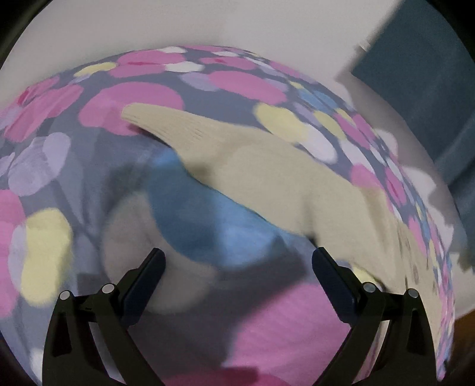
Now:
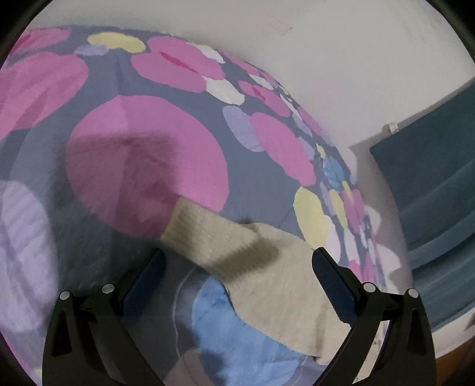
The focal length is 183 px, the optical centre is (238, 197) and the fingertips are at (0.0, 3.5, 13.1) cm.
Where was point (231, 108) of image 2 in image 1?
[189, 74]
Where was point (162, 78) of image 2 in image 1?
[131, 74]
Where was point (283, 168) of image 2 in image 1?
[241, 95]
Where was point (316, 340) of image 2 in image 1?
[306, 215]
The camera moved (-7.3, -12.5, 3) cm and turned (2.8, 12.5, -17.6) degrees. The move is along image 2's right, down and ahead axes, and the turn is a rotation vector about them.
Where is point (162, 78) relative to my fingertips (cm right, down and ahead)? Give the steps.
In image 1: (131, 74)
Lens distortion: too large to triangulate
Depth by eye ≈ 17.8 cm
Right of the camera ≈ -9.5 cm
Down from the camera ≈ -15.0 cm
From the fingertips = (right, down, depth) - fingertips = (-9.5, -15.0, 17.8) - (0.0, 3.5, 13.1) = (-9.5, -18.5, 4.7) cm
Between the fingers? no
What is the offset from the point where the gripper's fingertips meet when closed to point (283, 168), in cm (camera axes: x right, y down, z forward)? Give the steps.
In image 1: (241, 95)
Lens distortion: too large to triangulate
Depth by eye ≈ 27.1 cm
Right of the camera ≈ 6.8 cm
Down from the camera ≈ -4.5 cm
From the fingertips = (right, down, depth) - fingertips = (6.8, -4.5, 27.1) - (0.0, 3.5, 13.1) = (6.8, -8.0, 14.0) cm
Between the fingers? no
